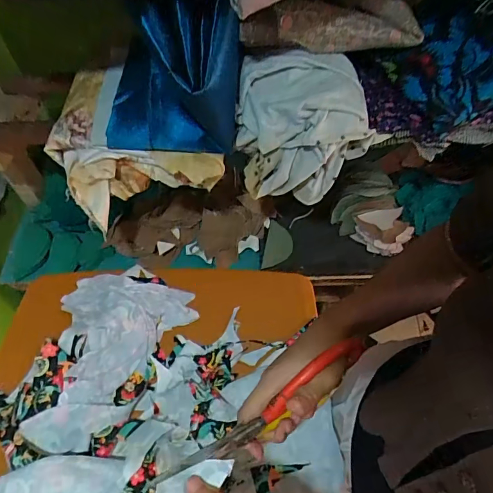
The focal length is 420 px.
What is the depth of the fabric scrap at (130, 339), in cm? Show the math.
Endpoints: (66, 311), (197, 312)
Actual size ≈ 19.7 cm
Apparent size = √((197 − 66)² + (312 − 311)²) = 131 px
Distance from the camera = focal length × actual size / apparent size = 420 × 19.7 / 131 = 63.2 cm
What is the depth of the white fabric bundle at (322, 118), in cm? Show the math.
Endpoints: (308, 51), (308, 205)
Actual size ≈ 22.6 cm
Apparent size = 205 − 51 = 154 px
Distance from the camera = focal length × actual size / apparent size = 420 × 22.6 / 154 = 61.6 cm
